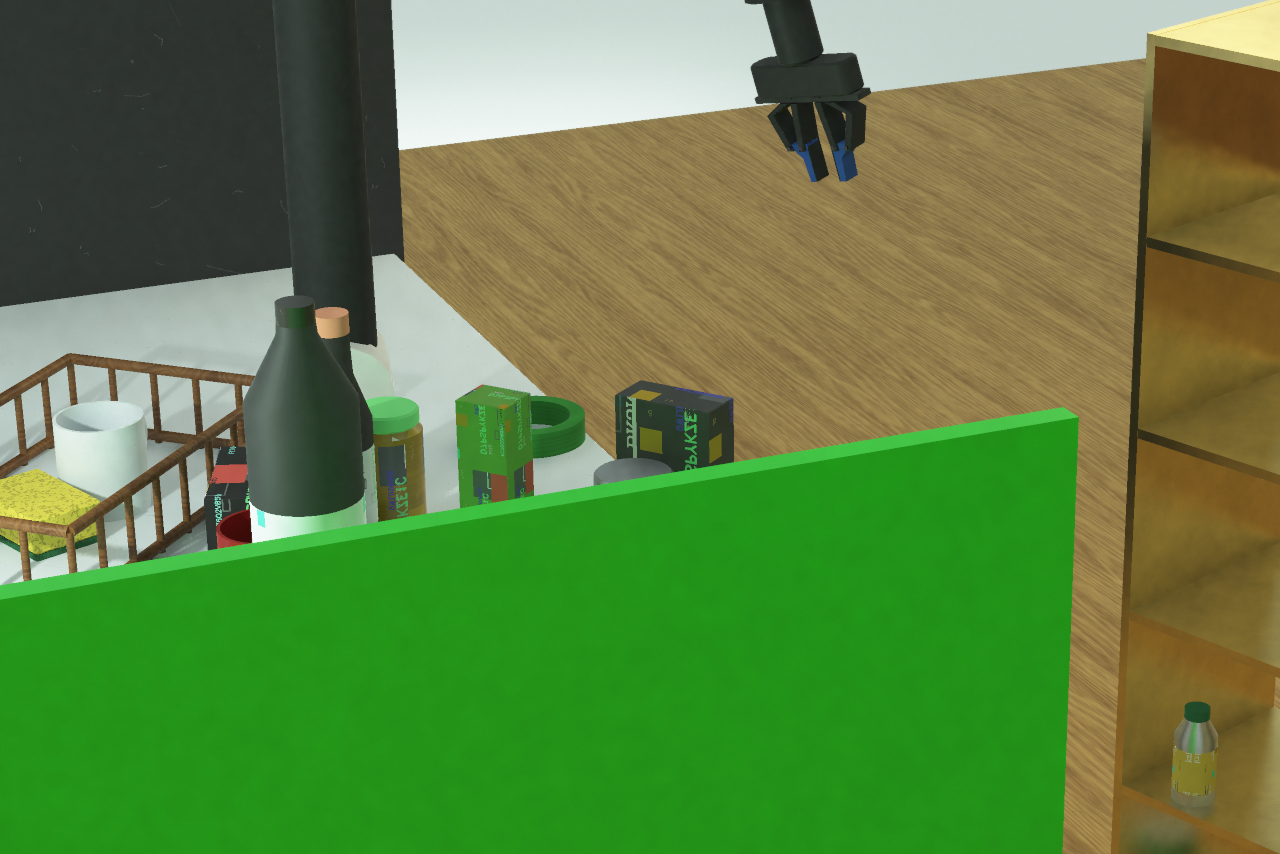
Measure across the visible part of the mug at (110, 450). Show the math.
True size ≈ 7.8 cm
Edge pixels: (56, 455), (145, 447)
Apparent size = sqrt((145 - 56)^2 + (455 - 447)^2) = 89 px
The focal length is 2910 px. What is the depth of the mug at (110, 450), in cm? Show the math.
Distance from the camera = focal length * true size / apparent size = 2910 * 7.8 / 89 = 255.0 cm
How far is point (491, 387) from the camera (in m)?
2.304
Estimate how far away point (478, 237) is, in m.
6.378
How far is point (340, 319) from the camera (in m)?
2.393
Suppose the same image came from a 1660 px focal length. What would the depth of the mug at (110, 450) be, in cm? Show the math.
Distance from the camera = focal length * true size / apparent size = 1660 * 7.8 / 89 = 145.5 cm
